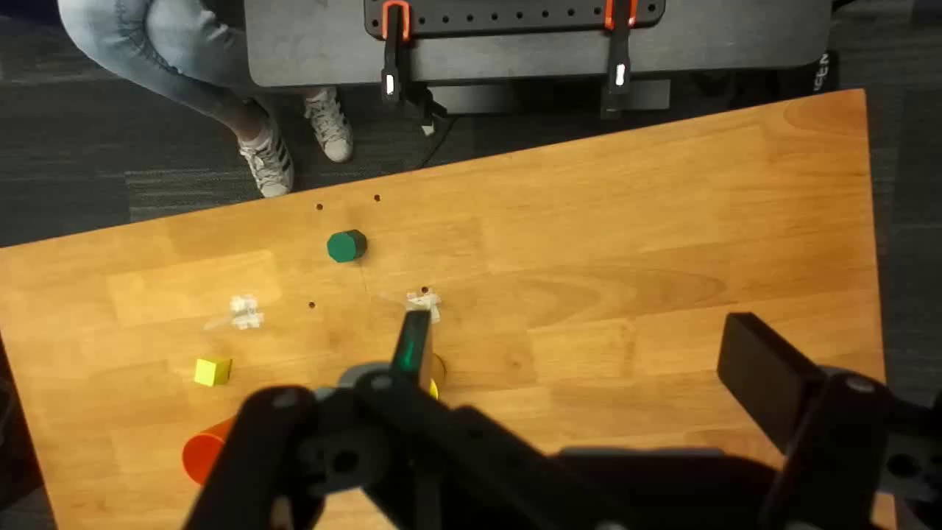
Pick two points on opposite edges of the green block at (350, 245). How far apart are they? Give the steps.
Real span ≈ 4.8 cm
Opposite edges: (328, 250), (366, 242)
Span in pixels = √((366 - 328)² + (250 - 242)²) = 39 px
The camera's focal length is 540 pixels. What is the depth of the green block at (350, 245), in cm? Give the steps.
Distance = focal length · real span / span in pixels = 540 · 4.8 / 39 = 66.5 cm
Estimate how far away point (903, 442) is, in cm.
11.1
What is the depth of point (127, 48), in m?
0.881
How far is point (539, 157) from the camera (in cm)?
64.5
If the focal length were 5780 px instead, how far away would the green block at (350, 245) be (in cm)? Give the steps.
Distance = focal length · real span / span in pixels = 5780 · 4.8 / 39 = 711.4 cm
